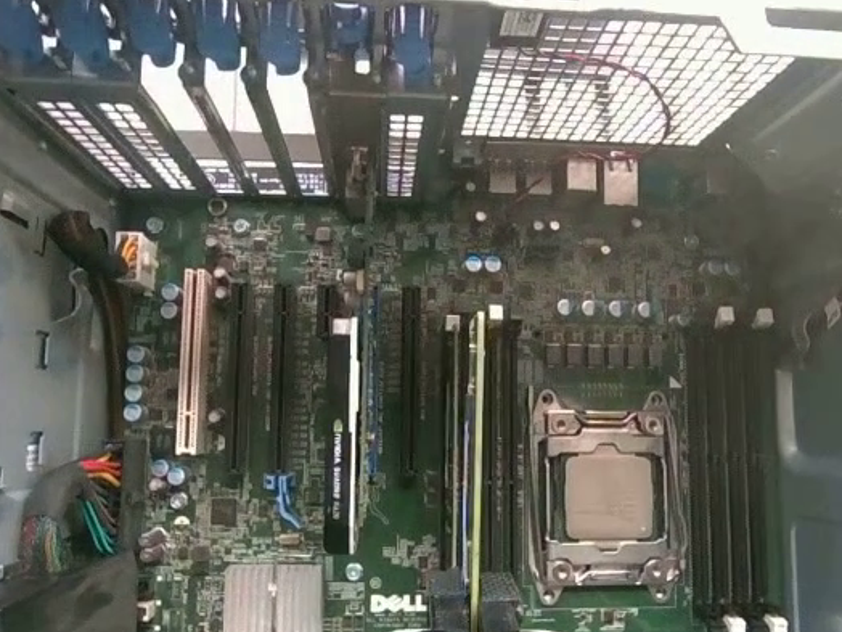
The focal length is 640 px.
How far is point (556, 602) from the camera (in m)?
0.30
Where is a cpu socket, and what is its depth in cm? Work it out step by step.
Position in the image: (603, 507)
Edge pixels: (602, 412), (606, 586)
Span in pixels = sqrt((606 - 602)^2 + (586 - 412)^2) = 174 px
True span: about 8.3 cm
Distance from the camera = focal length * true span / span in pixels = 640 * 8.3 / 174 = 30.5 cm
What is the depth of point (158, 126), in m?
0.24
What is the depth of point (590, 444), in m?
0.31
